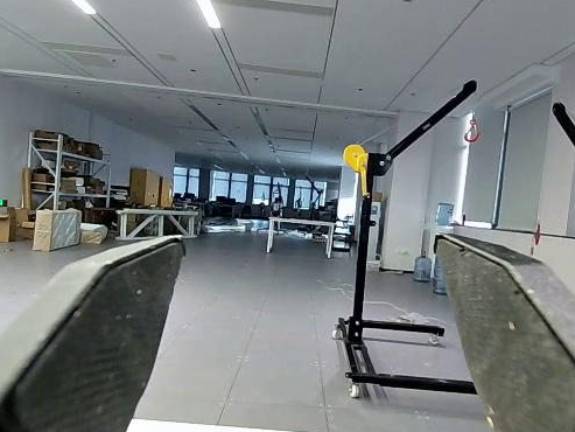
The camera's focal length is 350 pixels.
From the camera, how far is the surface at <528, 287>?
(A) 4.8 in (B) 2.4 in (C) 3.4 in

B

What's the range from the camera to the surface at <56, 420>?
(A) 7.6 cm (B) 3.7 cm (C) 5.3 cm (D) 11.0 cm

C

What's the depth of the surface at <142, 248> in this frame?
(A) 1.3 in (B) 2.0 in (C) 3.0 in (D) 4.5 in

C

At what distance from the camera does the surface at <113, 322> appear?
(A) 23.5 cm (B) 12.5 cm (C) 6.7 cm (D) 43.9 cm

C

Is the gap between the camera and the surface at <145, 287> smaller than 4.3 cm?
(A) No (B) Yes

A

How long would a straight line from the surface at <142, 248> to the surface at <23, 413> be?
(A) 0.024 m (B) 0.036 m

B

